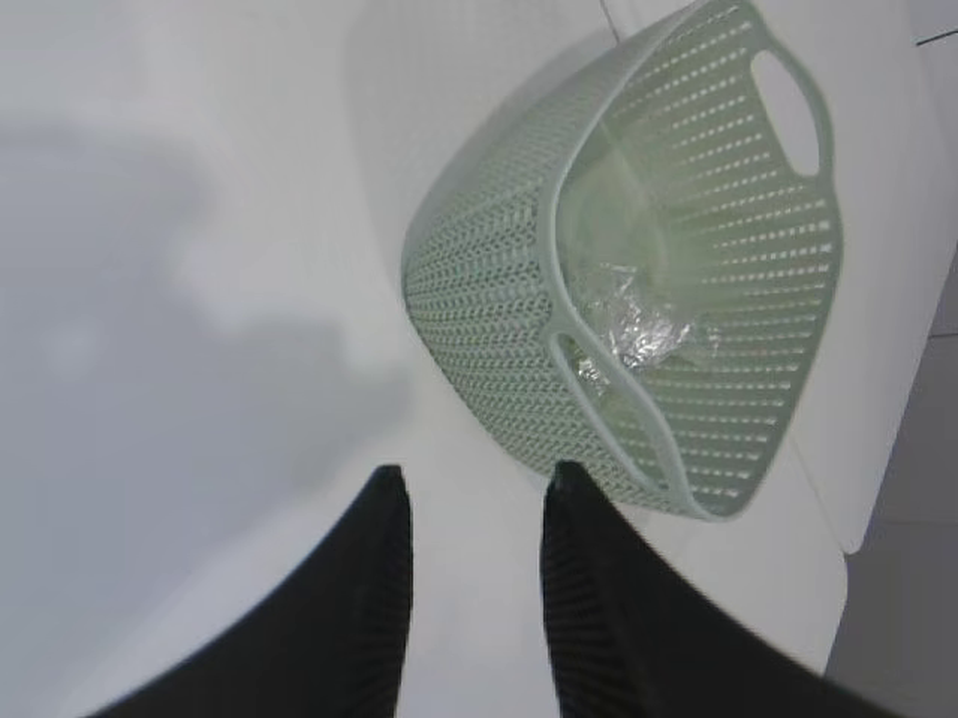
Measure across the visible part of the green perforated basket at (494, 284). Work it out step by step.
True span ≈ 18.2 cm
Opposite edges: (451, 162), (830, 307)
Span in pixels = √((830 − 451)² + (307 − 162)²) = 406 px
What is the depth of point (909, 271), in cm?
68.5
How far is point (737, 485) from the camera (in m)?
0.280
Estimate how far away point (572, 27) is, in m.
0.380
